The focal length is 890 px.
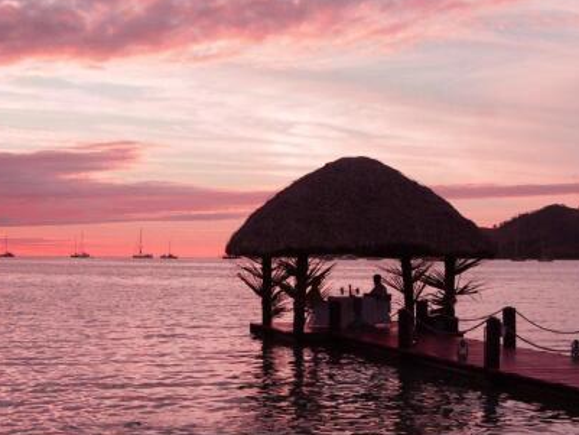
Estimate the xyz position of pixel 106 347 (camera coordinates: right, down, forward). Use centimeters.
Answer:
(-639, 453, 3077)

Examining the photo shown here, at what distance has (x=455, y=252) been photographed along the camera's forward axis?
25497mm

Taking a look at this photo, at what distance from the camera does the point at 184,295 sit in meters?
78.7

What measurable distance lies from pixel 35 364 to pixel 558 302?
56340 mm

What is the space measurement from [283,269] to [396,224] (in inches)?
207

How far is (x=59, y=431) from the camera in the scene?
1550cm

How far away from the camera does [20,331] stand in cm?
3717

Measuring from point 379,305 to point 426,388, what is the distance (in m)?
8.33

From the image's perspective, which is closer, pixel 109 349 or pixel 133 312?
pixel 109 349

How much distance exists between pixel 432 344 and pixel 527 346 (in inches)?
468

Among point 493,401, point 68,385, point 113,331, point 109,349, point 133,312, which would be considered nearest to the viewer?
point 493,401

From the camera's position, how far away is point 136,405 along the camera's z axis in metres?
18.3

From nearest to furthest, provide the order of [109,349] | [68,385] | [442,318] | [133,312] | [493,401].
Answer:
[493,401] < [68,385] < [442,318] < [109,349] < [133,312]

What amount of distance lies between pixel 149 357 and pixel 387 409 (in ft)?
39.4

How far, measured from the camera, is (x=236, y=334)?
3554cm

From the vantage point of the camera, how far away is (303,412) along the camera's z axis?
17078 mm

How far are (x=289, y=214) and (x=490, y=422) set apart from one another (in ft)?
39.1

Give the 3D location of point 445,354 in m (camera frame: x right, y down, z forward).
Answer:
(3.74, 3.29, 21.46)

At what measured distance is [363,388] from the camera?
65.7 ft

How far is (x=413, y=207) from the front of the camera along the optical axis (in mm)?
26261

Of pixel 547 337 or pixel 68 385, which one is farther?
pixel 547 337

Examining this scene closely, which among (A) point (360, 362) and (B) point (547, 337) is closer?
(A) point (360, 362)

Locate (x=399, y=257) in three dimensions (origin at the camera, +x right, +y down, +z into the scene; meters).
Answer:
(3.48, 1.29, 28.32)
